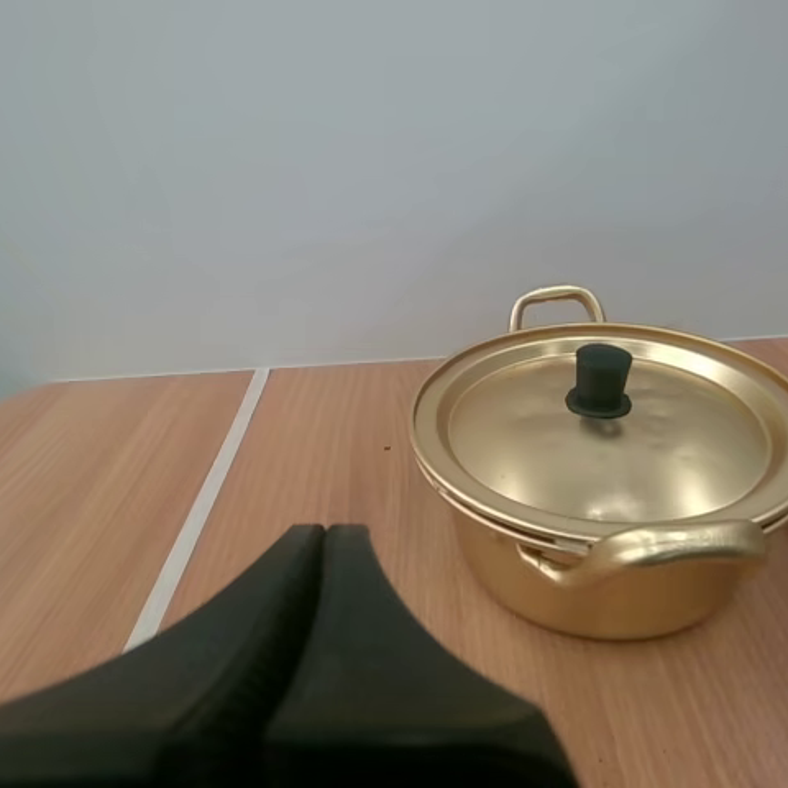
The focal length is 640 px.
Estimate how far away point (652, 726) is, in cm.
23.0
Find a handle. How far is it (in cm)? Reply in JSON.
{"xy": [736, 542], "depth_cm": 18.7}
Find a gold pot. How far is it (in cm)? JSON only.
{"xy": [616, 463], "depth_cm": 24.6}
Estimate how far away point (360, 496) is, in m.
0.360
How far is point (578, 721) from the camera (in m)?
0.234
